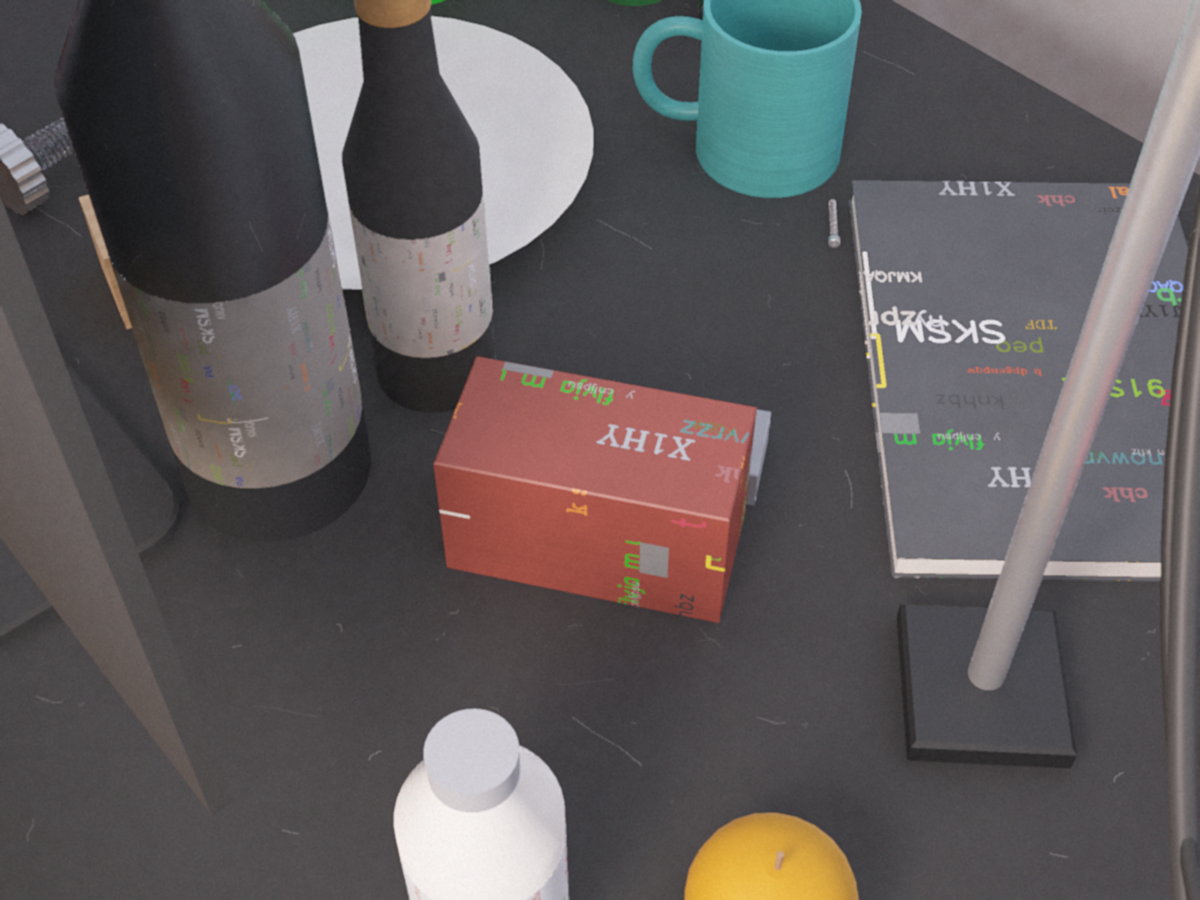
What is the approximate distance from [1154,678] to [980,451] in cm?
12.9

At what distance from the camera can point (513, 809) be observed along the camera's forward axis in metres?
0.52

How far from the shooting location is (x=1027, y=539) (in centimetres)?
58.9

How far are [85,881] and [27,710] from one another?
0.09m

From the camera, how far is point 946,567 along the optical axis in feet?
2.36

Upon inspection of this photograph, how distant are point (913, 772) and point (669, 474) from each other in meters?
0.16

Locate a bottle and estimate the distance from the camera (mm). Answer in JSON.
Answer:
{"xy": [481, 817], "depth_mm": 512}

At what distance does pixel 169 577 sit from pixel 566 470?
0.20m

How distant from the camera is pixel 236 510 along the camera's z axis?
0.72 metres

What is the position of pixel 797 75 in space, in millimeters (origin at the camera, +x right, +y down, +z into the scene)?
(101, -191, 818)

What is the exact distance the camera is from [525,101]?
0.91 m

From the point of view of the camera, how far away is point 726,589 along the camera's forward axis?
2.342 feet

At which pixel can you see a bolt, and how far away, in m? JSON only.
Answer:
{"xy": [833, 225], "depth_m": 0.860}

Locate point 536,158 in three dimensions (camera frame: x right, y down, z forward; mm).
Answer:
(-35, -161, 887)

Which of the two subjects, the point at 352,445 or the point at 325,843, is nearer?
the point at 325,843

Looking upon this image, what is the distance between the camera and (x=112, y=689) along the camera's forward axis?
68.6 cm

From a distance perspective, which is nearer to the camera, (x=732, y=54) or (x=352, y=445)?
(x=352, y=445)

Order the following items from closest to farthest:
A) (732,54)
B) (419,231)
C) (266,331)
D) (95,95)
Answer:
(95,95) → (266,331) → (419,231) → (732,54)

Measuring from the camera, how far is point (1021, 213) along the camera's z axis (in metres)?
0.85
